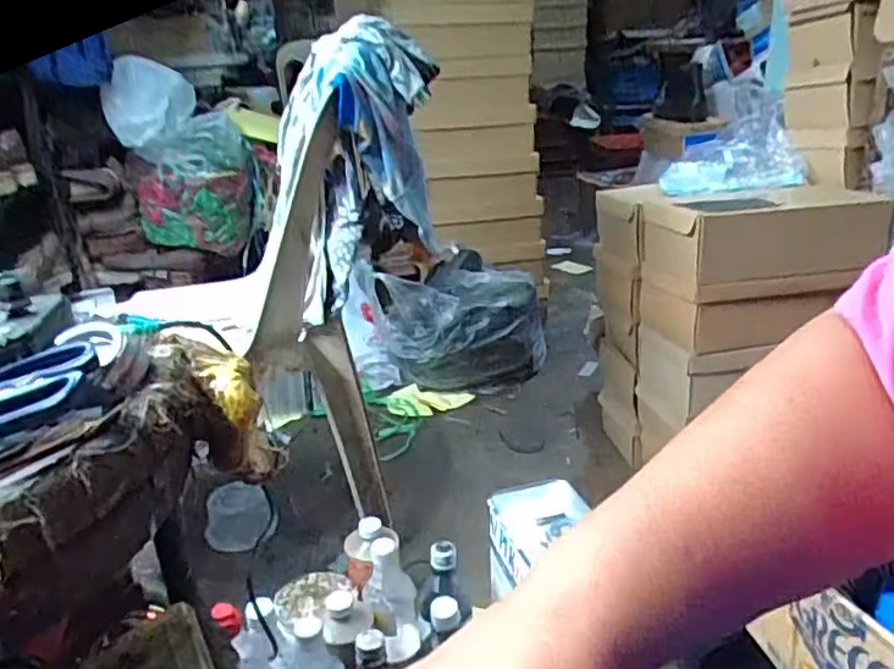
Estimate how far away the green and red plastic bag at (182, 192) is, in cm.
170.6
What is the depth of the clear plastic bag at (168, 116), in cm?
163.4
